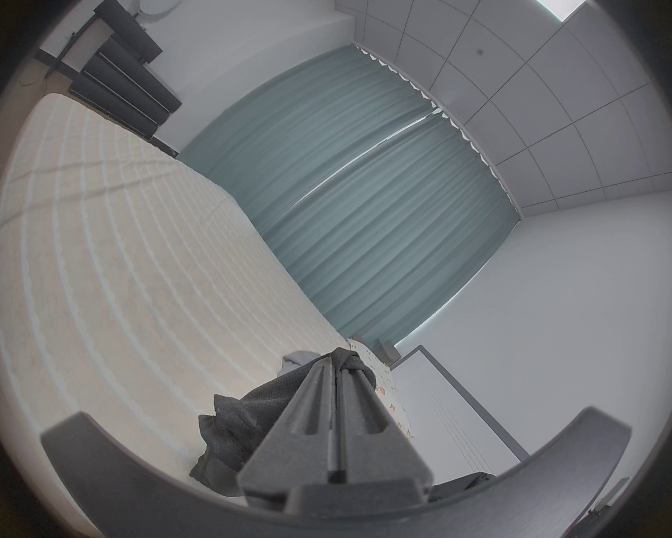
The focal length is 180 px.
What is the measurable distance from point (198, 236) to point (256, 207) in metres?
1.23

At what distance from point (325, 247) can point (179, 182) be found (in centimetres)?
123.5

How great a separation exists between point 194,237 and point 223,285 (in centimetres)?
20.6

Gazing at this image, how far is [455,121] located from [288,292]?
2.60 metres

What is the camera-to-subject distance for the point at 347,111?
5.246 feet

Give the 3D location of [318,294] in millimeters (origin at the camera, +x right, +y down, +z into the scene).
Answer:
(-165, 238, 1701)

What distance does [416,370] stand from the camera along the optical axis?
1192 millimetres

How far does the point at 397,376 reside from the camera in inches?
49.95

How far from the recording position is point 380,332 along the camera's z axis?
68.25 inches

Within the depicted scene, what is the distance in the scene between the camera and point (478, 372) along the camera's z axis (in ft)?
2.70

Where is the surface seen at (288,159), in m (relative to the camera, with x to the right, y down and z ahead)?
(-0.473, -1.090, 1.627)

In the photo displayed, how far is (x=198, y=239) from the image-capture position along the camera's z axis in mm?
554

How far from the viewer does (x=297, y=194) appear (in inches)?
64.88

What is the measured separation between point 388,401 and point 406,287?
1110mm

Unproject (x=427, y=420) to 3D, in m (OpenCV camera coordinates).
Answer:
(0.507, 0.839, 0.773)

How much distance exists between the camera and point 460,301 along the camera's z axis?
5.058ft

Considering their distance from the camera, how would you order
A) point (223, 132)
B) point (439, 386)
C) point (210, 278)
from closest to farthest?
point (210, 278) < point (439, 386) < point (223, 132)

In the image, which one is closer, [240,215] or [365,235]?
[240,215]

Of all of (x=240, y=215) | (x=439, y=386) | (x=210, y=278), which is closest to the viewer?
(x=210, y=278)

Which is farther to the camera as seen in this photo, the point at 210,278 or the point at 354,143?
the point at 354,143

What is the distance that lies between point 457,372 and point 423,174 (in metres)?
1.76

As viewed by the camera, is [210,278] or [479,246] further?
[479,246]

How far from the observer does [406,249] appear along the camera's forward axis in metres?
1.68
